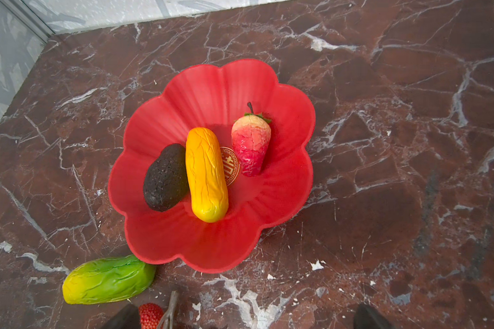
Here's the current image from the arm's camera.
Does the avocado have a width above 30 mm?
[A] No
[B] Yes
[B]
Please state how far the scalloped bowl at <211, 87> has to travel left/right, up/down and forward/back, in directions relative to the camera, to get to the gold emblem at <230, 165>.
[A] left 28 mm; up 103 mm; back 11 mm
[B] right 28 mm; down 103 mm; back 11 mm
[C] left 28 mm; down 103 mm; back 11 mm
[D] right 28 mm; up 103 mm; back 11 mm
[B]
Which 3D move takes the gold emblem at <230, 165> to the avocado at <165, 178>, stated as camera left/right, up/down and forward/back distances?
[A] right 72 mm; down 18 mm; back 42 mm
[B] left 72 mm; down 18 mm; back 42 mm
[B]
